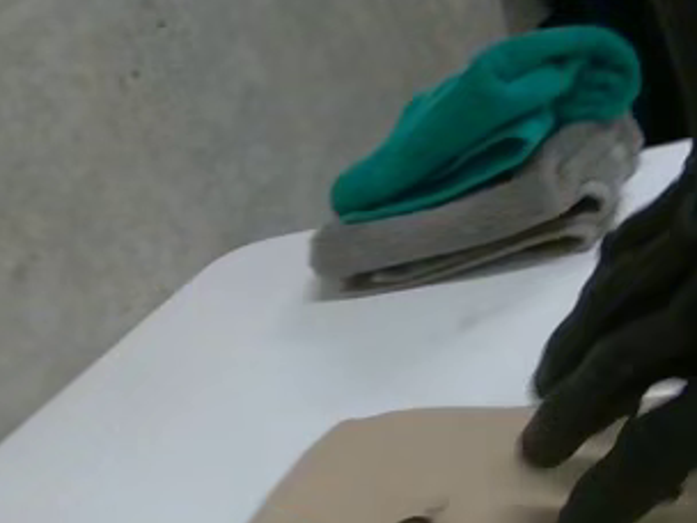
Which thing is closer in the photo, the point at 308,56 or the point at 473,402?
the point at 473,402

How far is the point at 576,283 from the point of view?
0.550 metres

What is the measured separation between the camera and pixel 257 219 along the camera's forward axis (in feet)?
3.348

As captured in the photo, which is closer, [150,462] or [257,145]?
[150,462]

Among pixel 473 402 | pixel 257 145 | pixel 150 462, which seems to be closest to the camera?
pixel 473 402

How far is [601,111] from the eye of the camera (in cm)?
59.4

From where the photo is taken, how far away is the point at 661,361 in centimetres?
27.1

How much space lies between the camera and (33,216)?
0.772 m

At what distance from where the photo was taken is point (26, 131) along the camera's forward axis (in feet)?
2.545

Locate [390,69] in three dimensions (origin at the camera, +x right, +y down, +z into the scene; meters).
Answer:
(0.060, -0.281, 1.307)

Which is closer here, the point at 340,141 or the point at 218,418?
the point at 218,418

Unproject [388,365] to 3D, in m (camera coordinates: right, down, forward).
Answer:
(0.023, 0.062, 0.552)

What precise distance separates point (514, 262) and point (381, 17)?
78.4 cm

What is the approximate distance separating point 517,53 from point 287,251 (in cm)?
35.9

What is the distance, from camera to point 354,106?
3.981ft

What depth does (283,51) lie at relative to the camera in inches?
43.34

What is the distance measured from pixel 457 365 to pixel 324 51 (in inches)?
29.30

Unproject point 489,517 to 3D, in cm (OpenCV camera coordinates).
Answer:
(5.1, 9.3, 34.5)

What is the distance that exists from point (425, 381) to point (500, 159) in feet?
0.497

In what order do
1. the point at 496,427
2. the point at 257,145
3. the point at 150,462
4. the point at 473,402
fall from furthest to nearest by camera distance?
the point at 257,145
the point at 150,462
the point at 473,402
the point at 496,427

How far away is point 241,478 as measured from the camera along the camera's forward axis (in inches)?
19.68

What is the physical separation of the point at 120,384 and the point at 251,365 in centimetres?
14.2

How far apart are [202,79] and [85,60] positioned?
0.531 ft
